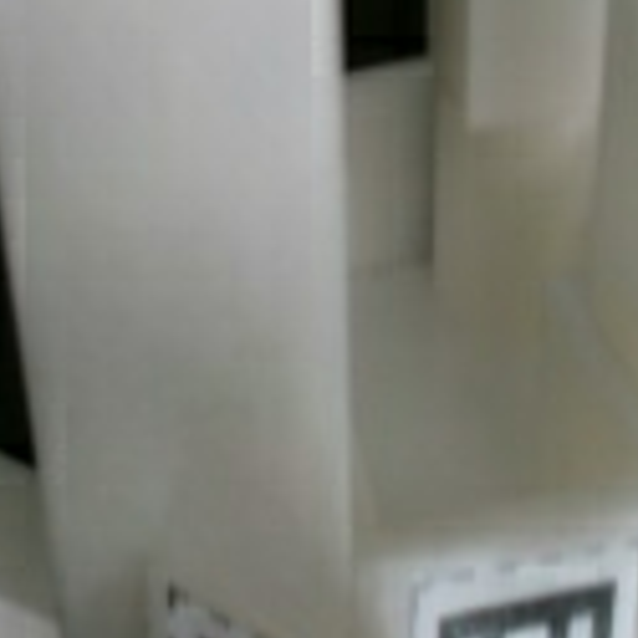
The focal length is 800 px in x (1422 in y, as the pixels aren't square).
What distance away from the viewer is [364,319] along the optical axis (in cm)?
17.2

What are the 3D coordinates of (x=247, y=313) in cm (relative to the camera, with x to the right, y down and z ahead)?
(-0.6, 0.0, 7.2)

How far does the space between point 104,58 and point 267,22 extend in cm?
1.3

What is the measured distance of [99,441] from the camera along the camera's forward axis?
7.2cm

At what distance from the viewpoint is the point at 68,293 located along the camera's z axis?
68mm

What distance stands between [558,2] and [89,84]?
0.107 meters

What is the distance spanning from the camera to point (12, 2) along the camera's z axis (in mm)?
61

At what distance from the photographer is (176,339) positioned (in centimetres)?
7.1

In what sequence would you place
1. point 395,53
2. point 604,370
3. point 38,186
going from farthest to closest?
point 395,53 → point 604,370 → point 38,186

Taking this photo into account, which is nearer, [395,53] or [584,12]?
[584,12]

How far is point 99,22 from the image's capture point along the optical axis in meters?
0.063

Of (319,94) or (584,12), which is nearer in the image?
(319,94)

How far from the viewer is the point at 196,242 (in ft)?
0.227

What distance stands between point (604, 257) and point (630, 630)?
28 mm

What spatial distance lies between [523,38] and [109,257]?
102 mm

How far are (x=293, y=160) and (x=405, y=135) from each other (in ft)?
0.365

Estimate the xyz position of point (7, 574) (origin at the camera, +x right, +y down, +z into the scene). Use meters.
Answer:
(-0.064, 0.030, 0.161)

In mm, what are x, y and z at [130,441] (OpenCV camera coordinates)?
(-17, 6, 73)

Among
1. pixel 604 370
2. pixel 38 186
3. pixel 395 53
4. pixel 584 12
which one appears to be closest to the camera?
pixel 38 186

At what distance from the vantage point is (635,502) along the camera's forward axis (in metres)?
0.091

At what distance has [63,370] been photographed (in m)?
0.070

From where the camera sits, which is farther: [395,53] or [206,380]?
[395,53]

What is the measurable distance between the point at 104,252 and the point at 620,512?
57 millimetres
